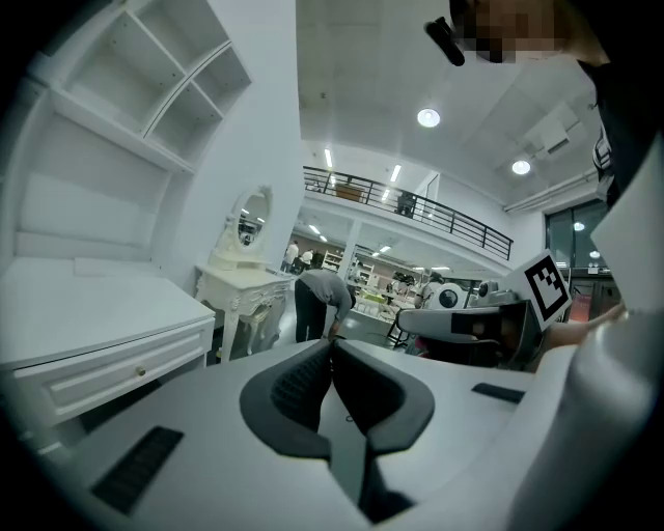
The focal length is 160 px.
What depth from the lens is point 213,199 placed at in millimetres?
931

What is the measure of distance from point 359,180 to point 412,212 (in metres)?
1.818

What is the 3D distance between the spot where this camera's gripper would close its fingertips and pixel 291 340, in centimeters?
206.5

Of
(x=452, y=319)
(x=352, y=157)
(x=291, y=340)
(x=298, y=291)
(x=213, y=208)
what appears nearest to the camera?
(x=452, y=319)

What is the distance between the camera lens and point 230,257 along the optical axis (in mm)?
1178

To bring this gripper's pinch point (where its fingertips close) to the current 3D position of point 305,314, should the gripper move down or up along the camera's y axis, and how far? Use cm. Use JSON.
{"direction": "down", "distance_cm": 44.4}

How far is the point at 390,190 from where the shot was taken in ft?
14.374

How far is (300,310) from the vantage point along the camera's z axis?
1.473 meters

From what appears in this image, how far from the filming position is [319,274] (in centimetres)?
144.5

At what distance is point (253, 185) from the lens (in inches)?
50.89

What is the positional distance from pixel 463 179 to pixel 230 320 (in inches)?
252.28

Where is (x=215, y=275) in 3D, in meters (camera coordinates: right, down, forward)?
(-0.795, 0.087, 0.941)

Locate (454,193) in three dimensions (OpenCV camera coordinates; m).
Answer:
(4.044, -2.271, 4.128)

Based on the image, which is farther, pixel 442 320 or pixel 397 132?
pixel 397 132

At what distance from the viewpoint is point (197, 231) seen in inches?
35.09

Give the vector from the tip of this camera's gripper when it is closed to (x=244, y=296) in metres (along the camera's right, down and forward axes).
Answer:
(-0.597, 0.174, 0.872)

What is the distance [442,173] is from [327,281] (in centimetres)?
529.0

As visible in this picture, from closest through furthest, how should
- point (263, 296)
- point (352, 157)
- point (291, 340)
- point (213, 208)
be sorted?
point (213, 208), point (263, 296), point (291, 340), point (352, 157)

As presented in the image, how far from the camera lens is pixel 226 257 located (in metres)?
1.126

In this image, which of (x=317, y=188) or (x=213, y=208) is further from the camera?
(x=317, y=188)

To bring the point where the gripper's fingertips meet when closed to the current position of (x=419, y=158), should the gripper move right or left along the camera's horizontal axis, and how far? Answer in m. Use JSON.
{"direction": "right", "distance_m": 2.647}

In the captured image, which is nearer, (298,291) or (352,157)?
(298,291)

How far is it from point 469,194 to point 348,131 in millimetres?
4417

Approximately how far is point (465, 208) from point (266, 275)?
5974mm

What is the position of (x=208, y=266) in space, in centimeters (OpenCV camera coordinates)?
(-94.7, 2.5, 103.5)

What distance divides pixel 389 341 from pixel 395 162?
5198 mm

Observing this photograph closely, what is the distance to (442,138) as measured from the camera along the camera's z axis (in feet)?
10.247
